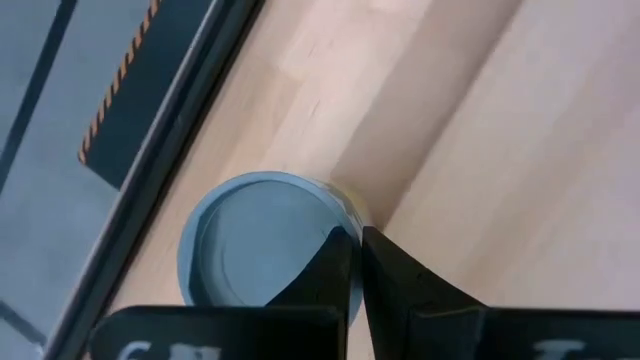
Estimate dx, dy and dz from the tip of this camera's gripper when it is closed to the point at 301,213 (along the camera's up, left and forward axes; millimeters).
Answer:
(8, 18, 8)

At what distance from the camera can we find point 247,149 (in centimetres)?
23.4

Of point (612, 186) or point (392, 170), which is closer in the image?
point (612, 186)

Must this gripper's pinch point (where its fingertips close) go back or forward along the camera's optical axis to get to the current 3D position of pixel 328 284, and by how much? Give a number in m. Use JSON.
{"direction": "back", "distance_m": 0.043}

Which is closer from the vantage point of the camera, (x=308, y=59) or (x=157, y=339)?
(x=157, y=339)

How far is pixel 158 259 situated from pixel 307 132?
153 millimetres

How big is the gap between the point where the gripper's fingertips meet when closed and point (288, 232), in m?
0.03

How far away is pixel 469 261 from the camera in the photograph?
0.17 meters

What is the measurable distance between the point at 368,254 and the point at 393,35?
171 mm

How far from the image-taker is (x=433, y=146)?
6.64 inches

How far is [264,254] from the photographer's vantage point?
122 mm

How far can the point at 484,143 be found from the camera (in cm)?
16.2

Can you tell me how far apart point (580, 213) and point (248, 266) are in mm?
155

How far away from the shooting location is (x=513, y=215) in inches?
6.29

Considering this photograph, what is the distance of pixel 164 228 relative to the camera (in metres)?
0.25

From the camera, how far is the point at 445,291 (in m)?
0.06

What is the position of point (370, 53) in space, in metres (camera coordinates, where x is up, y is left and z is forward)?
(0.086, -0.031, 0.213)

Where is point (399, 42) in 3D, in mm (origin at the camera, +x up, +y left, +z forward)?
(91, -49, 209)

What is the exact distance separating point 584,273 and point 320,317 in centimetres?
17.5

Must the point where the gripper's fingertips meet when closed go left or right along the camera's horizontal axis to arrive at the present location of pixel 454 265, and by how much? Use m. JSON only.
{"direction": "right", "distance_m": 0.057}

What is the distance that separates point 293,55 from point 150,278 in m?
0.20

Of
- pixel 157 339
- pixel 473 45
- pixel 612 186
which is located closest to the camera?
pixel 157 339

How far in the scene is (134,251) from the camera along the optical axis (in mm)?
253

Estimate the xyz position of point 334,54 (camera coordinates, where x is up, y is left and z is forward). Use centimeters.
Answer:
(8.7, -0.8, 21.8)

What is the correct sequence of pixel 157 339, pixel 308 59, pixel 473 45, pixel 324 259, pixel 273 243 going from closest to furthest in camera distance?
pixel 157 339
pixel 324 259
pixel 273 243
pixel 473 45
pixel 308 59

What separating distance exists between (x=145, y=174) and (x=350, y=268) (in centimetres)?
21.0

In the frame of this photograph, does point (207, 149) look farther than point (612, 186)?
Yes
